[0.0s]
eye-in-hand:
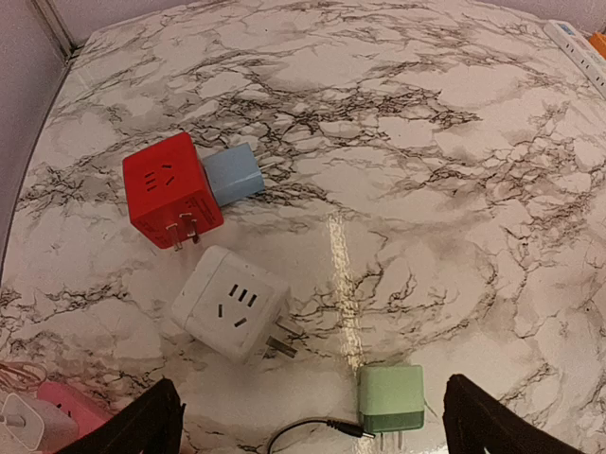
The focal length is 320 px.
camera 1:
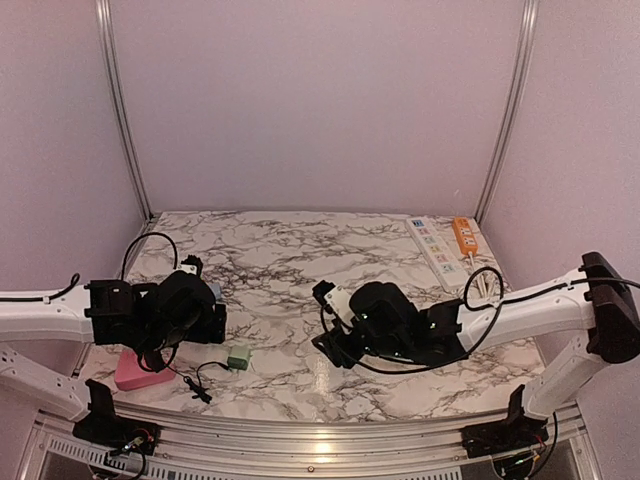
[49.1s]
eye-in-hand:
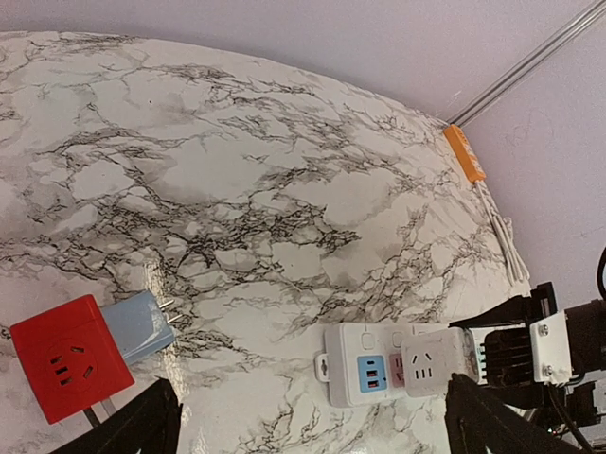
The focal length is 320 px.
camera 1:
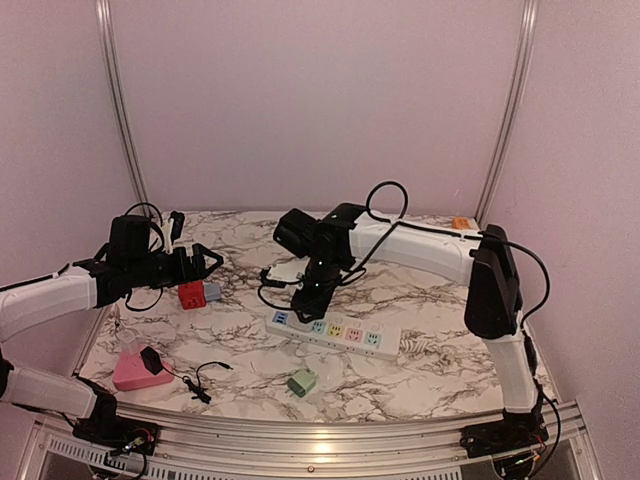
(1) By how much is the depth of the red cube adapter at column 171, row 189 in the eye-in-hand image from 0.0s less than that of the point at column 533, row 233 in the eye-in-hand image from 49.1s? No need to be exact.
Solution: 49cm
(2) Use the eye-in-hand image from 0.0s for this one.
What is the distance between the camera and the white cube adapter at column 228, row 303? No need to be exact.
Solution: 18cm
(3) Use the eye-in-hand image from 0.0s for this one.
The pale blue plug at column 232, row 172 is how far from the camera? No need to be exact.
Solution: 25cm
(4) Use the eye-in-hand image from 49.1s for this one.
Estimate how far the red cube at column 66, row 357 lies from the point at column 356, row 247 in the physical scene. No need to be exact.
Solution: 31cm
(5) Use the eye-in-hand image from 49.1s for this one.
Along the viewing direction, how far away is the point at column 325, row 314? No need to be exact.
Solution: 31cm
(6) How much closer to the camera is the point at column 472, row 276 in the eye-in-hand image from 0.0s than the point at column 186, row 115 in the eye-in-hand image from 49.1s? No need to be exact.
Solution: 9cm
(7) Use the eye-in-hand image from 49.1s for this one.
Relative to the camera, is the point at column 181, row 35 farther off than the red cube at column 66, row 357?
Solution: yes
